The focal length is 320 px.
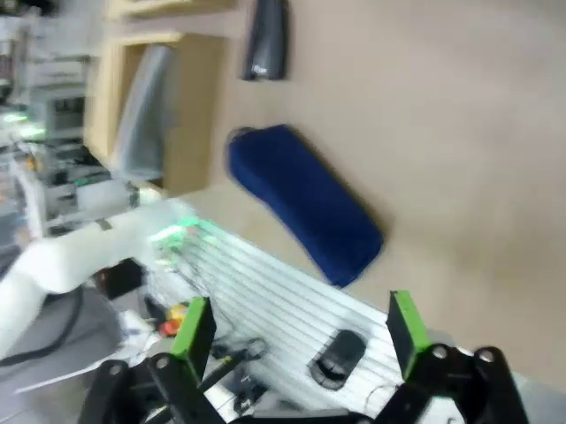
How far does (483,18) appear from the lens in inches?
8.96

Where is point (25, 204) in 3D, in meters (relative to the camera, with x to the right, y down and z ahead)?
(-2.049, -0.106, 1.939)

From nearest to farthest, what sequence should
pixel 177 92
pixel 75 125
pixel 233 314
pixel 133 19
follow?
pixel 177 92 < pixel 133 19 < pixel 233 314 < pixel 75 125

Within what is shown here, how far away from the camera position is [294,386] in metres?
0.73

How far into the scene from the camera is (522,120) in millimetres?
239

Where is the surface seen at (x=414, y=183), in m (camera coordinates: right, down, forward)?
(0.142, -0.037, 0.322)

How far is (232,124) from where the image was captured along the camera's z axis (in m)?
0.45

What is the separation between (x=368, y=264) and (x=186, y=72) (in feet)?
1.10

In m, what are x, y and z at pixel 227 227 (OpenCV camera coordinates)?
(-0.089, 0.015, 0.502)

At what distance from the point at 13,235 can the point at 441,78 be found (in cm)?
333.6

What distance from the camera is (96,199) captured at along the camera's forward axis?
214.2 centimetres

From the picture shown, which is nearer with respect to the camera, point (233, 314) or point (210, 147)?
point (210, 147)

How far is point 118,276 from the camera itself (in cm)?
202.8

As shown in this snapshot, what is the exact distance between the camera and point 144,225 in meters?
0.73

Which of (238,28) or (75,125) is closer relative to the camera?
(238,28)

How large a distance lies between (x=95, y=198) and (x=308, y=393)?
7.042 feet

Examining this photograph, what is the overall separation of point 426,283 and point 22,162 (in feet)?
8.79

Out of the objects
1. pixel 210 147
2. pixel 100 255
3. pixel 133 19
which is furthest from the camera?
pixel 100 255

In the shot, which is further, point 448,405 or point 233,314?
point 233,314

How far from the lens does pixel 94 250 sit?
24.09 inches

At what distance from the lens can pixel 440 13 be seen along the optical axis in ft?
0.82

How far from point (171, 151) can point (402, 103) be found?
12.10 inches

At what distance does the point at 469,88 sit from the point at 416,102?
0.06 meters
